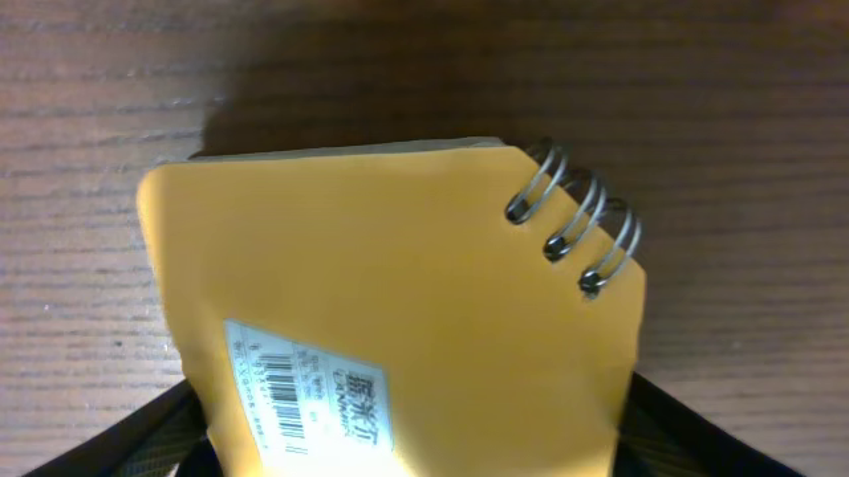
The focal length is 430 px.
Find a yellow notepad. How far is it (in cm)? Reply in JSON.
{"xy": [402, 350], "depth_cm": 6.8}
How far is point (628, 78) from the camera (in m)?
0.074
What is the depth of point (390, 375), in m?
0.069
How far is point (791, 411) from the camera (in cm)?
10.5
